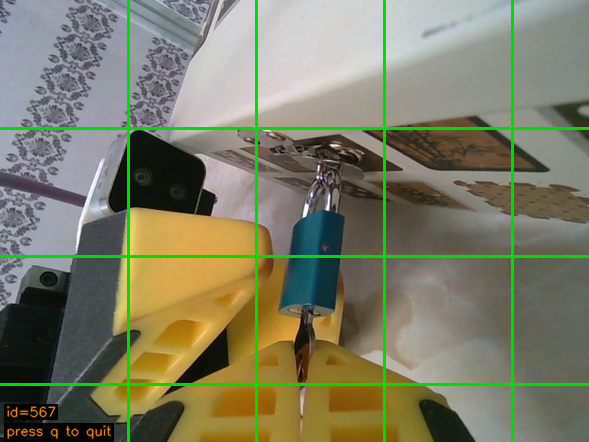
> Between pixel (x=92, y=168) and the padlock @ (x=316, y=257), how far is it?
64.1 cm
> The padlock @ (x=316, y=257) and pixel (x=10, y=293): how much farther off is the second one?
45.6 cm
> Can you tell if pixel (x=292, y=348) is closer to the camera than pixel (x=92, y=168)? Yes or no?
yes
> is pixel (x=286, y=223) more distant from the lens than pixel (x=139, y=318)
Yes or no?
yes
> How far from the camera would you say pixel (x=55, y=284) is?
13.4 cm
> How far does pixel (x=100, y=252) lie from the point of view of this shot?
9.5 cm
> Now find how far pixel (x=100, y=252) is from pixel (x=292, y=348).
5.6 cm
